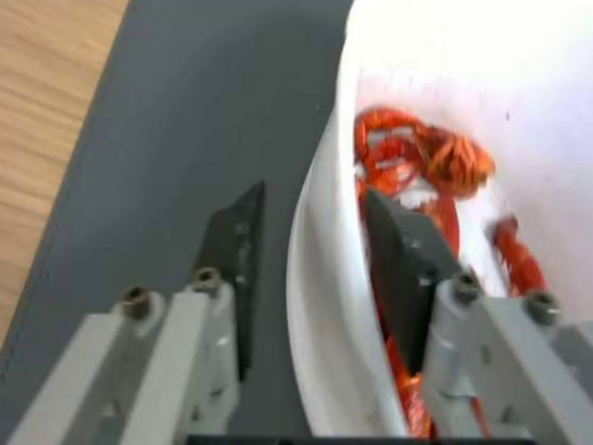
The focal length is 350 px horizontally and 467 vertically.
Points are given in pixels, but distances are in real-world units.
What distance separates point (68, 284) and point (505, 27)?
226 millimetres

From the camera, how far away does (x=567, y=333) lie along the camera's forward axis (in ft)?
0.248

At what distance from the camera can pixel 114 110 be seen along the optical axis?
162 millimetres

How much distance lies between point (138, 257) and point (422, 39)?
0.160 meters

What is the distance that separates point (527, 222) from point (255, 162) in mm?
166

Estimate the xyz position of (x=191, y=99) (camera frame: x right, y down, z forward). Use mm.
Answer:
(-56, -49, 180)

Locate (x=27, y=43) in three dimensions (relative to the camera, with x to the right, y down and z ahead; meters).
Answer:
(-0.129, -0.064, 0.158)

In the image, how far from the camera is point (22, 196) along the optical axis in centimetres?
14.0

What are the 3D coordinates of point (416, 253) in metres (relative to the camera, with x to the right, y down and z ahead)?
(0.033, 0.006, 0.095)

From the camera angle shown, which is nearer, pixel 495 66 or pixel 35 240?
pixel 35 240

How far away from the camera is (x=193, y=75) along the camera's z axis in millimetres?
185

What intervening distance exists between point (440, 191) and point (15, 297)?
204 millimetres

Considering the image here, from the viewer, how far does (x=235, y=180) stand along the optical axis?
0.583ft

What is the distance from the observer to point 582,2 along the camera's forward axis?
0.549 feet

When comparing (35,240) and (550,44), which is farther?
(550,44)

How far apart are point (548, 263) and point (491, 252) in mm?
31

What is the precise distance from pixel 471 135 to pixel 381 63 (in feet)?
0.239

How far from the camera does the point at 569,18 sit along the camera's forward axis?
17.2 centimetres

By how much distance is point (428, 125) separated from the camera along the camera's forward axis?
0.647 feet

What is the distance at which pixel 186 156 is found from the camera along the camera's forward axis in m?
0.170

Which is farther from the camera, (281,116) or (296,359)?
(281,116)
